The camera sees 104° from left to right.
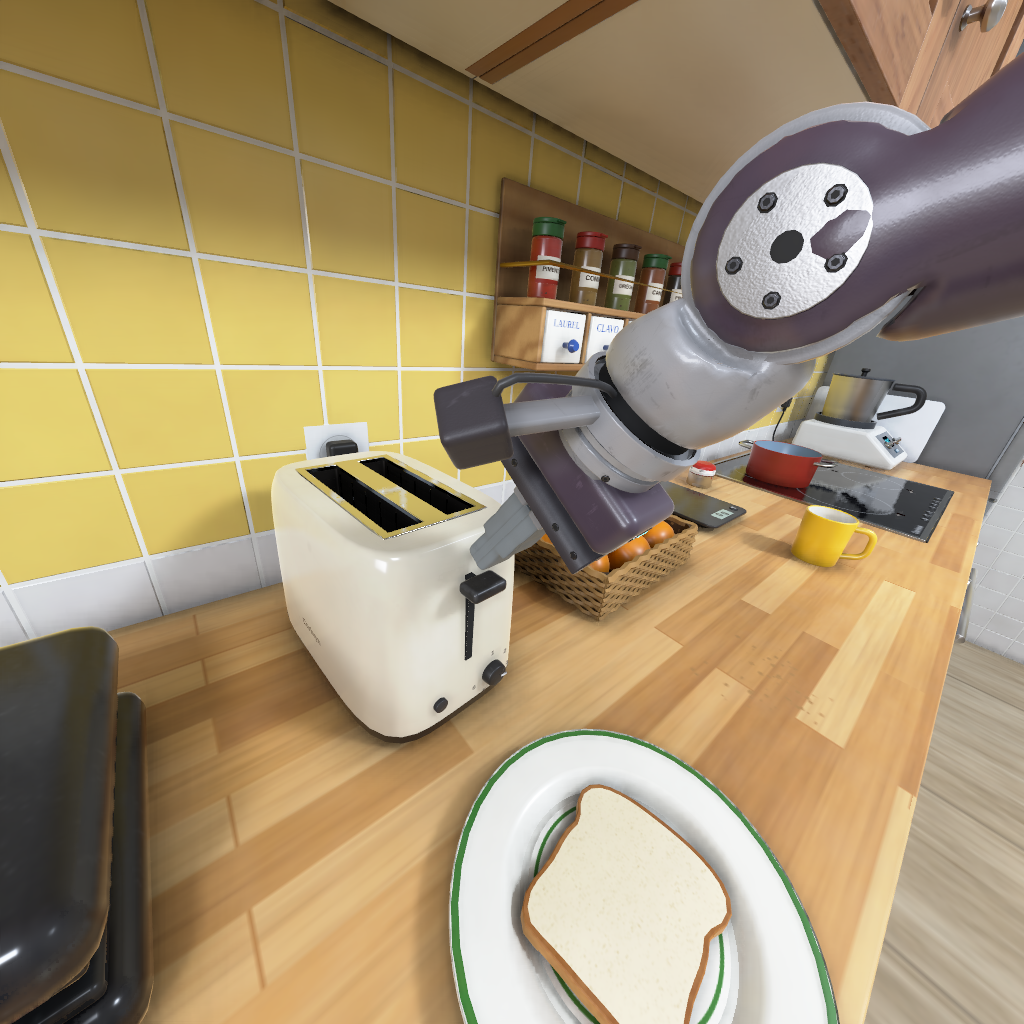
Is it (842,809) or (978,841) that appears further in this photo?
(978,841)

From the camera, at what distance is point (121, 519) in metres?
0.415

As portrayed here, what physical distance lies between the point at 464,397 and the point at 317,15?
1.650 feet

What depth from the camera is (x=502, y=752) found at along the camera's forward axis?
1.169 feet

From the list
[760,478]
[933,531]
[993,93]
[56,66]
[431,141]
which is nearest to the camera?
[993,93]

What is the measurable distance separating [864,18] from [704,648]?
60.2 cm

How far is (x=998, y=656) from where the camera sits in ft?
6.412

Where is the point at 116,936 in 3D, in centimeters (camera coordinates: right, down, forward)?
(-20.1, 21.6, 20.4)

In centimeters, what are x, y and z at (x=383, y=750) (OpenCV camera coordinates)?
(-11.2, 20.8, 34.9)

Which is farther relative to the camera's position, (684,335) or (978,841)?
(978,841)

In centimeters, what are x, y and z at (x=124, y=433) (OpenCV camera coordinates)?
(-37.9, -7.7, 39.1)

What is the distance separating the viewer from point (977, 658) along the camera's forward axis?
1.927m

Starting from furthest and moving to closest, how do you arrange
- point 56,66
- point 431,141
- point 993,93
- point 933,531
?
point 933,531
point 431,141
point 56,66
point 993,93

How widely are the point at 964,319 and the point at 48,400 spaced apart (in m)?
0.586

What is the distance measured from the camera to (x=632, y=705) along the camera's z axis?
1.358 ft

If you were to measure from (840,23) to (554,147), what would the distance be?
335mm

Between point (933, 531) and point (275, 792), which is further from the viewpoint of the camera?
point (933, 531)

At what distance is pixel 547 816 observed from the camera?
30.8cm

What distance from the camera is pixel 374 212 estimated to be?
1.494 feet

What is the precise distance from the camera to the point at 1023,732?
5.094ft

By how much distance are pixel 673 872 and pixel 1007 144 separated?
0.373 m

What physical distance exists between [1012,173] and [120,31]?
548mm

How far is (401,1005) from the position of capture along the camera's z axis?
0.724 feet
